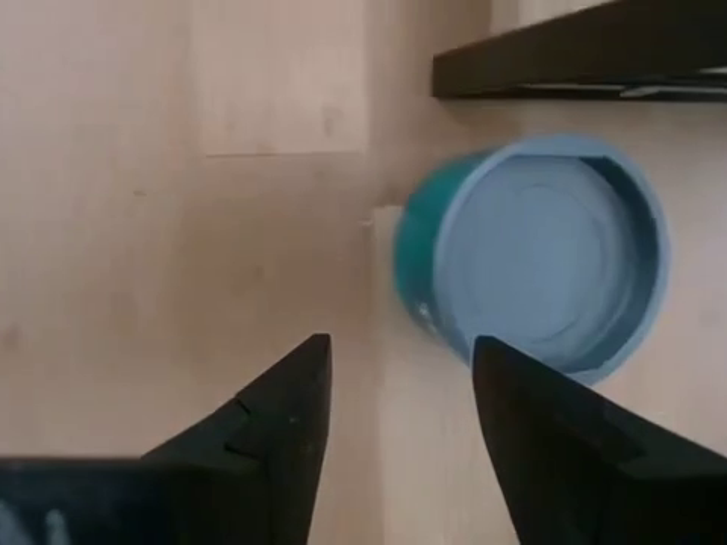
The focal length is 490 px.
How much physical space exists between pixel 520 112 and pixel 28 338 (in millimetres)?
142

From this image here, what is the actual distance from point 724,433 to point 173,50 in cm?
21.2

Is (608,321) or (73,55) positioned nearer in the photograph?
(73,55)

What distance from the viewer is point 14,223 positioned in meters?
0.111

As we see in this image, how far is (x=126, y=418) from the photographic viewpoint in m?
0.120

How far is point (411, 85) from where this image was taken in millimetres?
130

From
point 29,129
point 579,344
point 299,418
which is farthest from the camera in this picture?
point 579,344

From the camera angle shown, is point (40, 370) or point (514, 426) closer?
point (514, 426)

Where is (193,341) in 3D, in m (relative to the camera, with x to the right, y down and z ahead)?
(-0.043, 0.017, 0.122)

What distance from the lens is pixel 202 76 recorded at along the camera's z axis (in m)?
0.117

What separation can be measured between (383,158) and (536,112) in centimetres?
4.9

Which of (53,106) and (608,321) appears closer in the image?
(53,106)

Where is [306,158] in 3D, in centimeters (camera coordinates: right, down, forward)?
(-1.5, -2.9, 12.5)

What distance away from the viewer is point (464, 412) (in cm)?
14.1

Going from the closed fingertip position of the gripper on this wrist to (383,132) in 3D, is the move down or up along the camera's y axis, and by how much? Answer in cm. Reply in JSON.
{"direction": "up", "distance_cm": 5.5}

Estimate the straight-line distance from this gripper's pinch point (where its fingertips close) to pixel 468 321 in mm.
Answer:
24

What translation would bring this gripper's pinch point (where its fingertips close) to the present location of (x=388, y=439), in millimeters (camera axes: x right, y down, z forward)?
(-2, 28, 26)

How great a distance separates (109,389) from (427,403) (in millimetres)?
83

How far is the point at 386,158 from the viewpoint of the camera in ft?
0.426

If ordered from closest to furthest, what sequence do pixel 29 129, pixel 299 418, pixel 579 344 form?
pixel 299 418 → pixel 29 129 → pixel 579 344

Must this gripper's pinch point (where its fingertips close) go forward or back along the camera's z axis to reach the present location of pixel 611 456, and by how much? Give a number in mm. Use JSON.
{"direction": "back", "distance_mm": 52}

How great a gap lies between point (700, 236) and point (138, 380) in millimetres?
178

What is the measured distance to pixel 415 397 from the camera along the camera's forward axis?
0.448ft

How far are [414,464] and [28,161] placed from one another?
125 mm

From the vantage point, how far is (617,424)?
0.209ft

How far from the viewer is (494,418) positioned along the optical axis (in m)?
0.087

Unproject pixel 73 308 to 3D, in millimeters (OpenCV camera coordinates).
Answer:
(-70, 9, 116)
